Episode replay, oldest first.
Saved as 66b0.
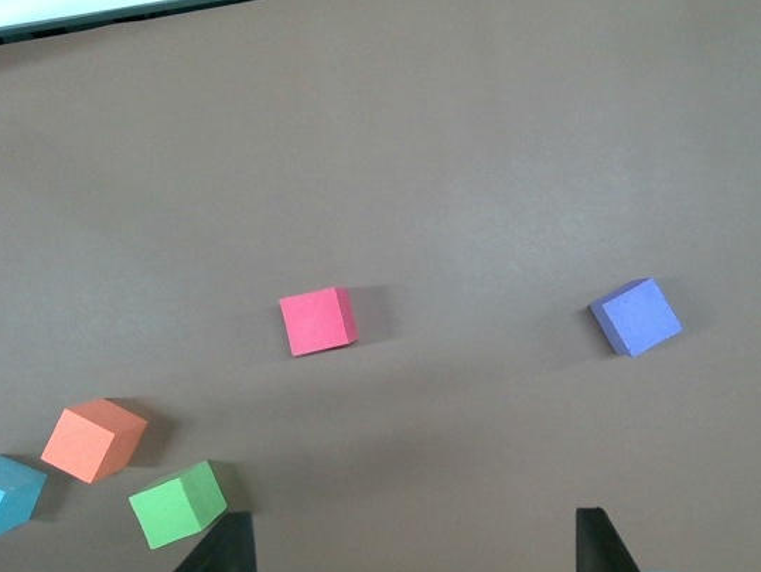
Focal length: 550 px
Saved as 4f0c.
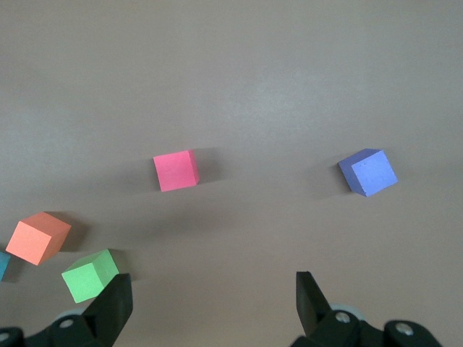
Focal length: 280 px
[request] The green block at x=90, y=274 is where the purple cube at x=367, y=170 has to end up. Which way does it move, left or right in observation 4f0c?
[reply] Left
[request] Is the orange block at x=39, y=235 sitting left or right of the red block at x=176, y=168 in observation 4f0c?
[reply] Left
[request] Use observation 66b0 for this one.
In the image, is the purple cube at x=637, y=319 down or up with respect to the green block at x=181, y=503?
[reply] Up
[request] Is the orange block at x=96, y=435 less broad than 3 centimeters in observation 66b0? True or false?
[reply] False
